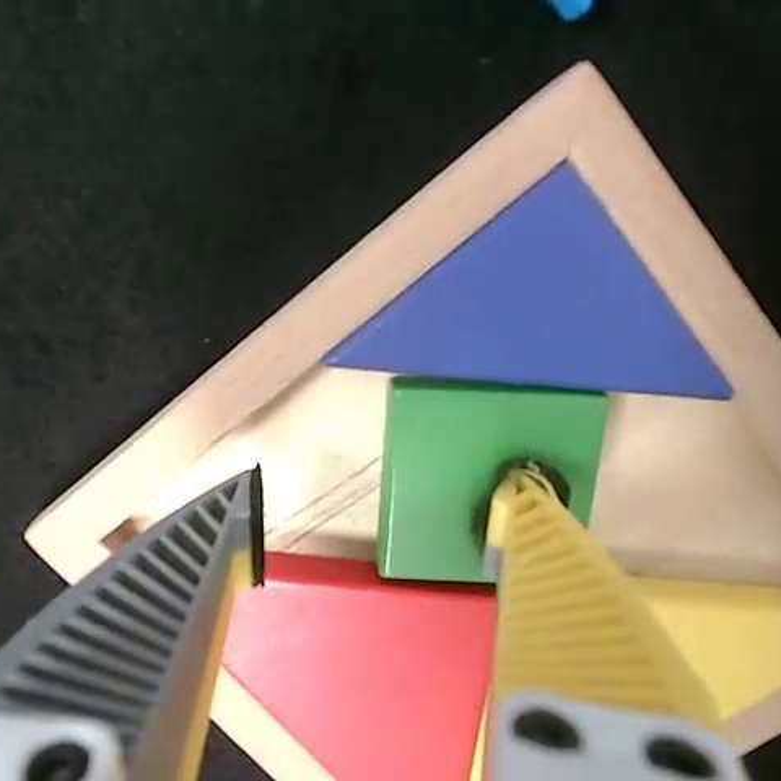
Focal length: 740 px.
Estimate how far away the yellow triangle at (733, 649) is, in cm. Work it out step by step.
Actual size: about 2.6 cm
Edge pixels: (729, 717), (738, 585)
Size in the image = sqrt((738 - 729)^2 + (717 - 585)^2) = 132 px
Distance = focal length * actual size / size in the image = 740 * 2.6 / 132 = 14.6 cm
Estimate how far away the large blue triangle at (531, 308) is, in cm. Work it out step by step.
Actual size: about 3.2 cm
Edge pixels: (526, 385), (542, 179)
Size in the image = sqrt((542 - 526)^2 + (385 - 179)^2) = 207 px
Distance = focal length * actual size / size in the image = 740 * 3.2 / 207 = 11.4 cm
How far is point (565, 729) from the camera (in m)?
0.07
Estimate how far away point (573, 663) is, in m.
0.09
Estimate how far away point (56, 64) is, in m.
0.11
